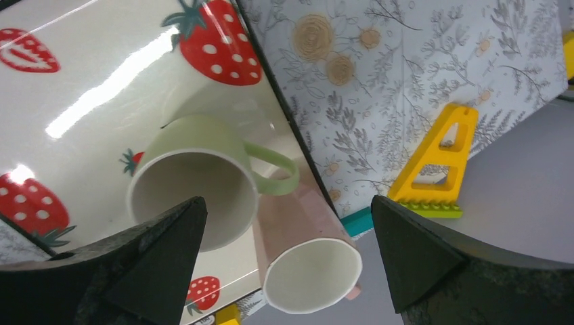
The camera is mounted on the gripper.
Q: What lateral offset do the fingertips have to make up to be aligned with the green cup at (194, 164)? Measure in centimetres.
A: left 8.4 cm
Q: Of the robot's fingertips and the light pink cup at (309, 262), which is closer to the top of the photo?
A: the robot's fingertips
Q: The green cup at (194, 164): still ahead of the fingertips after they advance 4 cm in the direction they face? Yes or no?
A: yes
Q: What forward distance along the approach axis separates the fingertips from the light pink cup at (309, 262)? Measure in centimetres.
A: 2.4 cm
